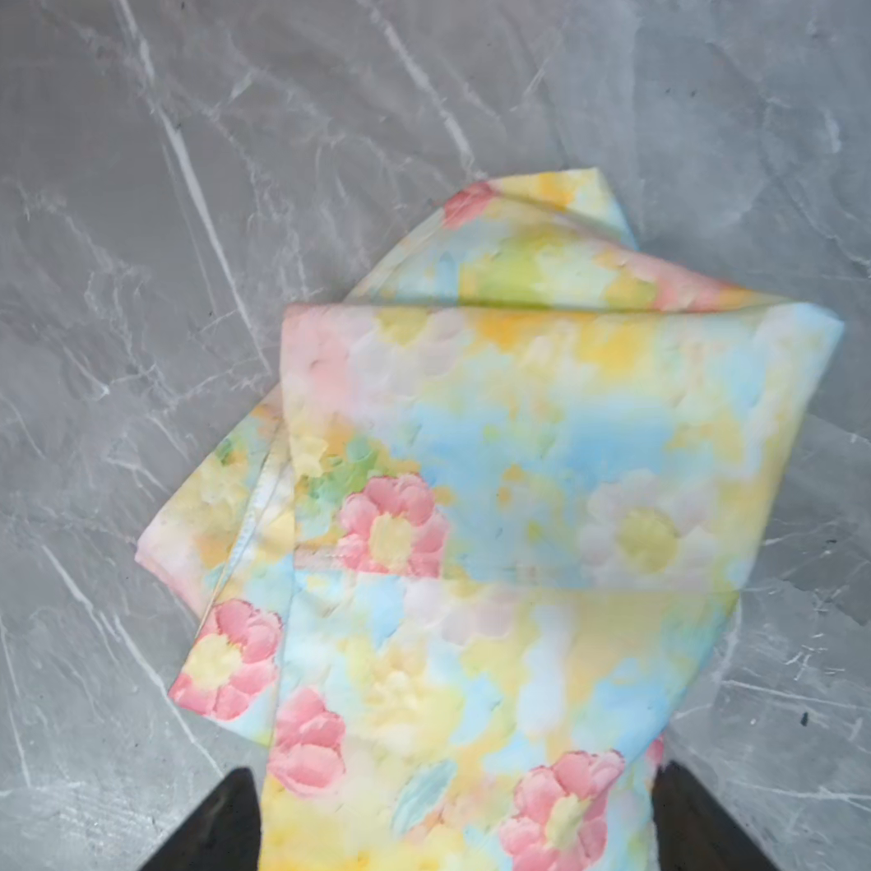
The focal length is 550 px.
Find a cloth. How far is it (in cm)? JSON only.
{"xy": [462, 543], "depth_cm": 20.9}
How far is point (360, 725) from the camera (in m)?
0.210
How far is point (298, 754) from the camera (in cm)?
21.2
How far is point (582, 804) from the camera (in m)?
0.201
